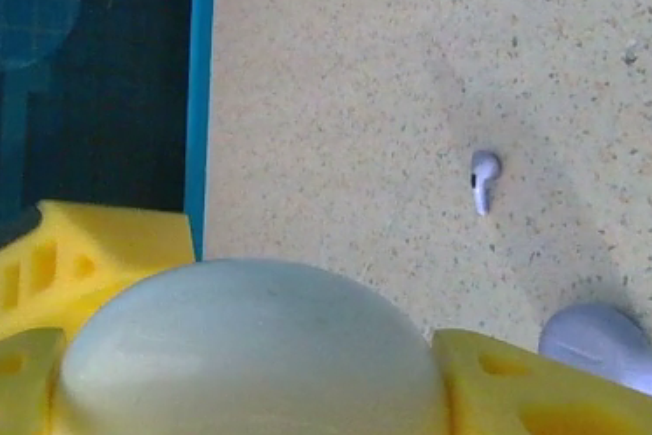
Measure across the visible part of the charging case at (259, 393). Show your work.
True size ≈ 4.4 cm
Opposite edges: (56, 393), (444, 393)
Size in the image = 444 − 56 = 388 px
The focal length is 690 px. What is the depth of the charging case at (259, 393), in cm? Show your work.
Depth = focal length × true size ÷ size in the image = 690 × 4.4 ÷ 388 = 7.8 cm
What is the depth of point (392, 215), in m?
0.423
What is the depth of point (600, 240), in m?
0.294
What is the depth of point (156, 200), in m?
0.761
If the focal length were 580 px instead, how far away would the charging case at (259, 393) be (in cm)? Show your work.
Depth = focal length × true size ÷ size in the image = 580 × 4.4 ÷ 388 = 6.6 cm
